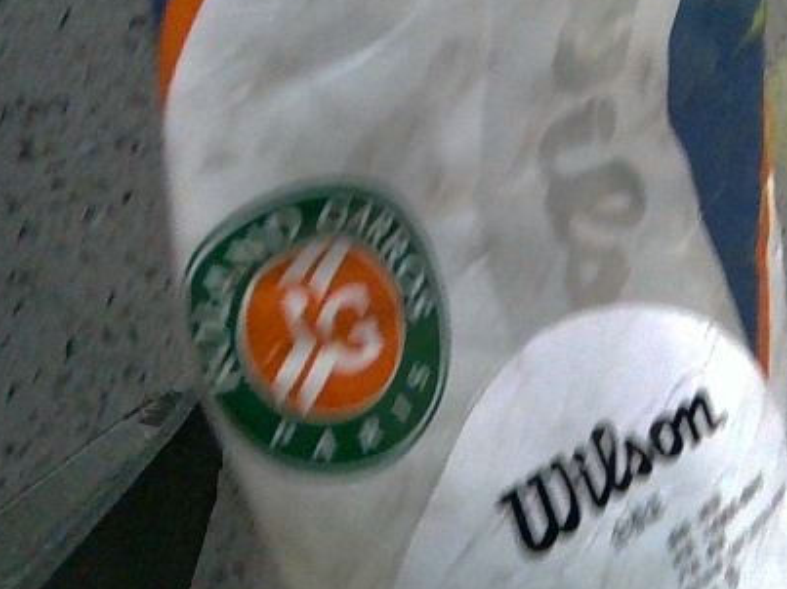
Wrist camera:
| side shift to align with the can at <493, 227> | Left 0.006 m. |
